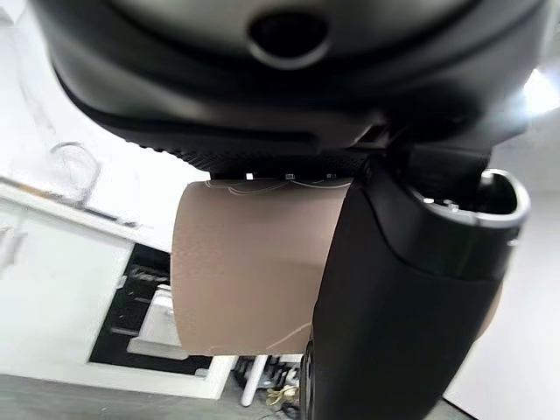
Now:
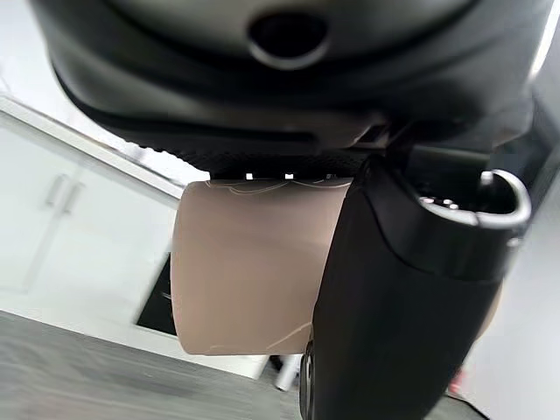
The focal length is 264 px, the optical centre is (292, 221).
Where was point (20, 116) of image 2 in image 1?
out of view
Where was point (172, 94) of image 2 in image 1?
on the gripper
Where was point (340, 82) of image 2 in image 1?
on the gripper
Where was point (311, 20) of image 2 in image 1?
on the gripper
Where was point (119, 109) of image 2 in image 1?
on the gripper
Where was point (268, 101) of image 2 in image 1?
on the gripper
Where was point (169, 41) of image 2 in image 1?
on the gripper
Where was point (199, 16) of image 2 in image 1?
on the gripper
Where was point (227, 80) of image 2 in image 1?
on the gripper
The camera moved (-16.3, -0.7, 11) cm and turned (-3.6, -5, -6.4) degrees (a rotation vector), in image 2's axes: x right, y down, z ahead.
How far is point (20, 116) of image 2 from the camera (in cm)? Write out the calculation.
Same point in image 1: out of view, so can't triangulate
Estimated depth ≈ 91.1 cm
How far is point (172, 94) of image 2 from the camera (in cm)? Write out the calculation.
Same point in image 1: it moves with the camera, so can't triangulate
Estimated depth ≈ 4.9 cm
